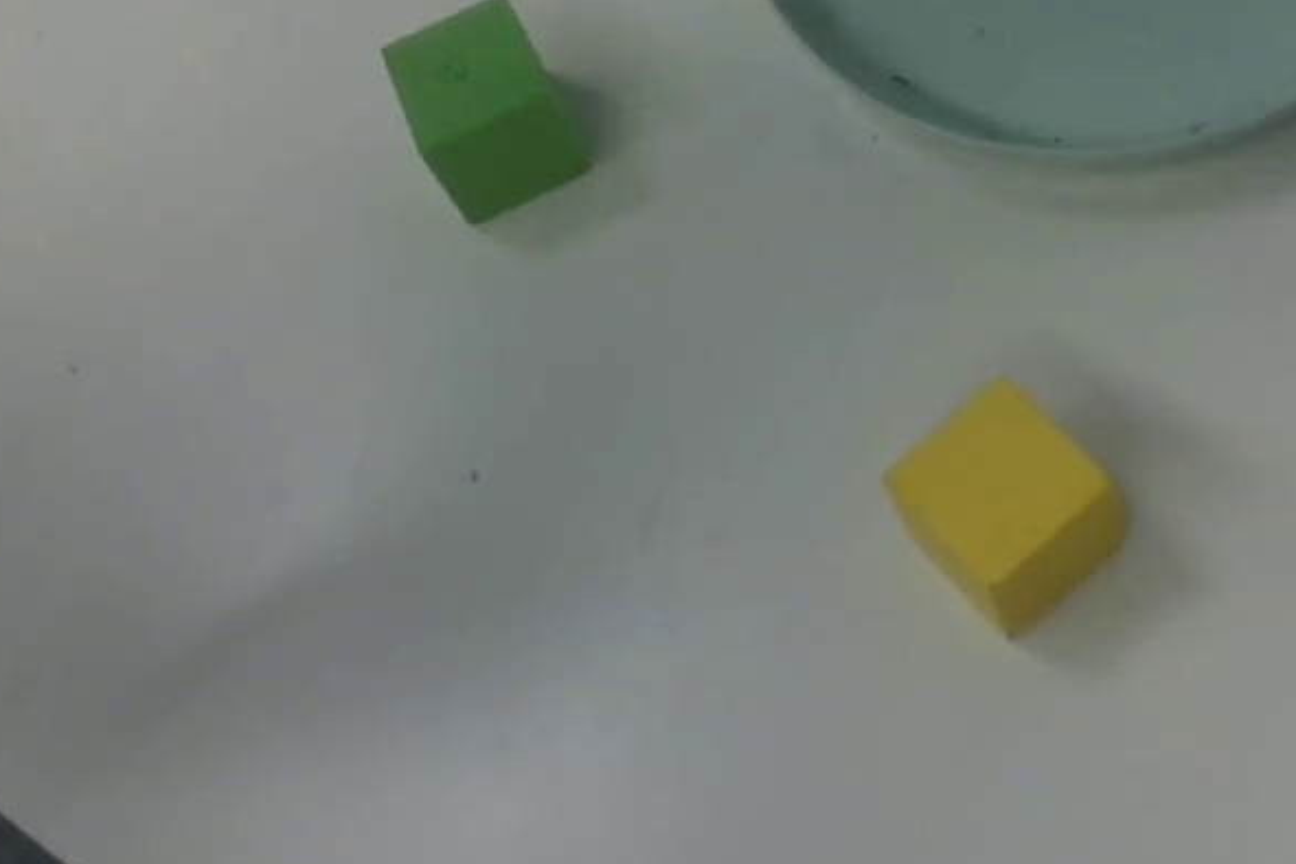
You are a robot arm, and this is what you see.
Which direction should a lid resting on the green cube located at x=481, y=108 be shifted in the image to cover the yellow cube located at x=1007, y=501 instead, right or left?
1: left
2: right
2
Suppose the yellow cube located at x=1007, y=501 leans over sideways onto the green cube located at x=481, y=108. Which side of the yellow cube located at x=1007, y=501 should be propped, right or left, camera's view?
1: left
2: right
1
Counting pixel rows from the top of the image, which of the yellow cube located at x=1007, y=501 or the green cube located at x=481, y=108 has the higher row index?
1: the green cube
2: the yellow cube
2
